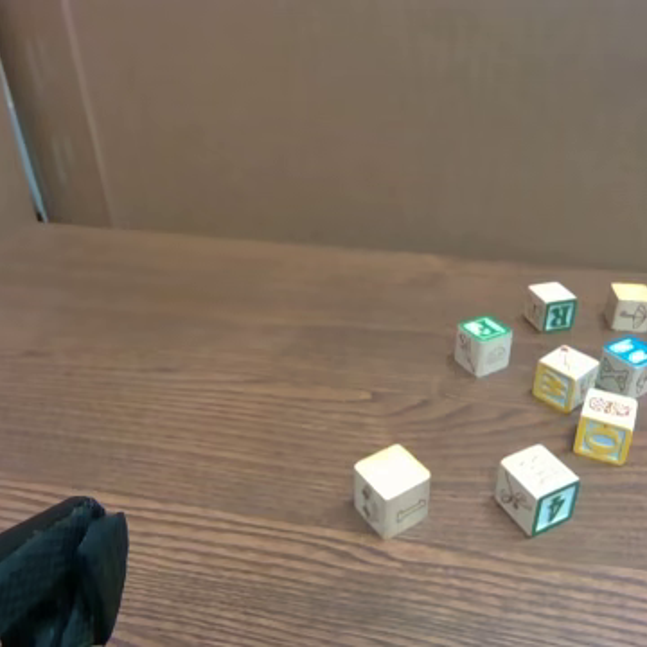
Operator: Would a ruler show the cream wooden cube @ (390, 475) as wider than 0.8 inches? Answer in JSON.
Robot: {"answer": true}
